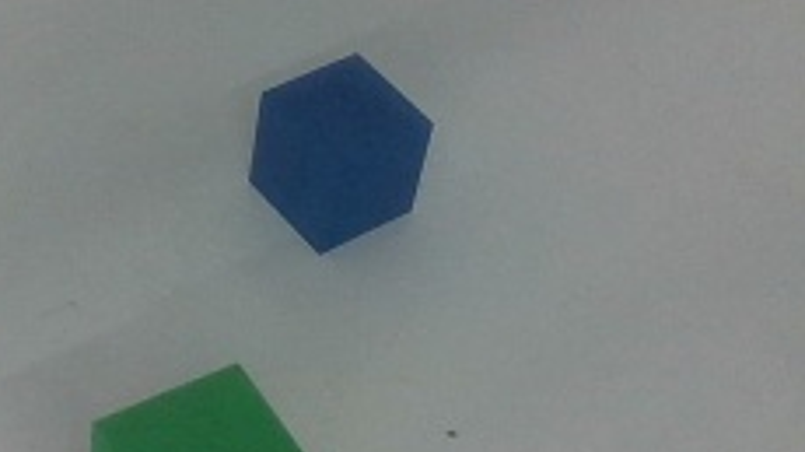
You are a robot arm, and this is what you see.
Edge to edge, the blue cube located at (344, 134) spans 7 cm.
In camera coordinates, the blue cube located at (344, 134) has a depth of 61 cm.
